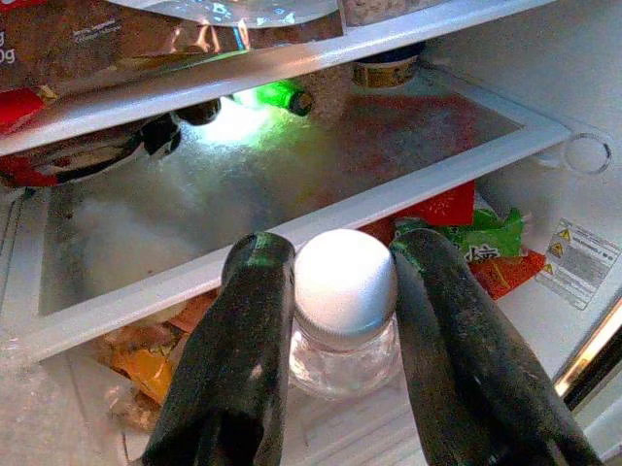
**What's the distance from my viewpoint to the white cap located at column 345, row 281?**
I'd say 0.094 m.

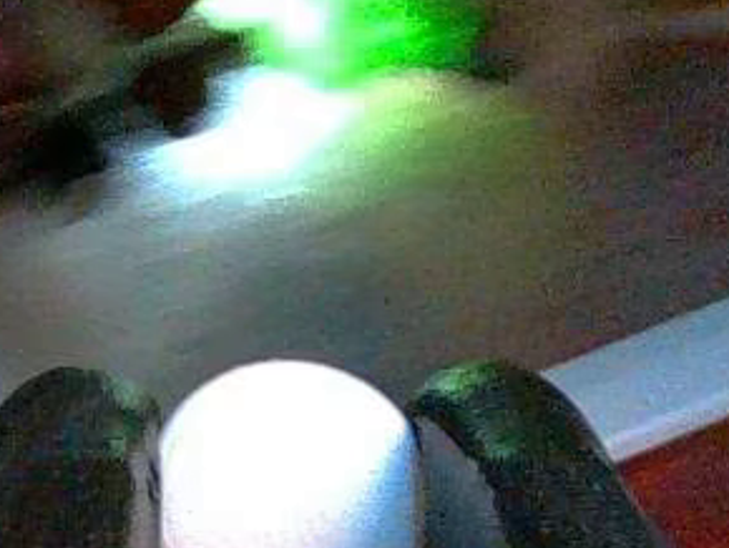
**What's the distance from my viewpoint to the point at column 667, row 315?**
I'd say 0.333 m.

